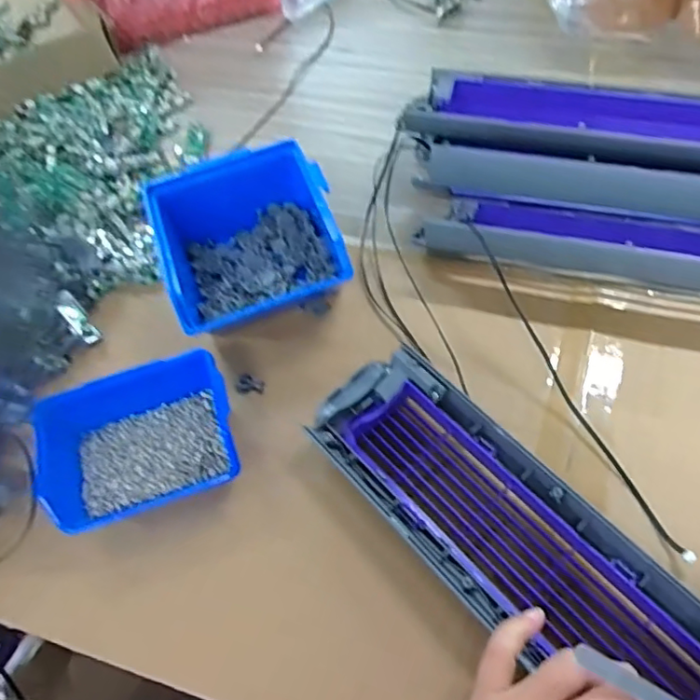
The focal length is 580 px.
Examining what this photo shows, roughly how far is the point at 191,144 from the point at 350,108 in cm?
15.8

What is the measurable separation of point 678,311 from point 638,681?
250mm

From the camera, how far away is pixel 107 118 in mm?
619

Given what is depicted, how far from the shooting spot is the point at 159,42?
0.71 metres

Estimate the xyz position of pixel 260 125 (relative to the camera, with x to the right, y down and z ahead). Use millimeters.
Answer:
(-83, -213, 595)

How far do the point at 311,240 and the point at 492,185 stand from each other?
143mm

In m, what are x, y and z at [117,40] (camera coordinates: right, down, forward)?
(-0.241, -0.324, 0.679)

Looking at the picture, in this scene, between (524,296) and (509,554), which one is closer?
(509,554)

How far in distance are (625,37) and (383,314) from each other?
0.42m

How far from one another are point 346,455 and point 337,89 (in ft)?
1.39

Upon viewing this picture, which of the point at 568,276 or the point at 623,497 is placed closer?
the point at 623,497

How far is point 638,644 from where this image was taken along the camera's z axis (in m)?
0.27

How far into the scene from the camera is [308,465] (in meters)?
0.37

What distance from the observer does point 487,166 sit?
0.44 meters

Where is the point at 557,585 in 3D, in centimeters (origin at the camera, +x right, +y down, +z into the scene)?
(11.2, 12.7, 29.3)

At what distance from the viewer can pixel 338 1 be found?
709mm

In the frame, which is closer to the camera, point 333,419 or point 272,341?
point 333,419

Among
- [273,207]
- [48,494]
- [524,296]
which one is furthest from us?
[273,207]

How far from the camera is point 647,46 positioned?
587 millimetres

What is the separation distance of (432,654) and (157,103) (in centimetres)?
57.1

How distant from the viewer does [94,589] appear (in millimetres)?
335

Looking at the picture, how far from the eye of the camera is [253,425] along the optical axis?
38.9cm

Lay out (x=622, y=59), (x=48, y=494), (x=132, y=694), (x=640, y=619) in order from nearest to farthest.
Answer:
(x=640, y=619)
(x=48, y=494)
(x=622, y=59)
(x=132, y=694)
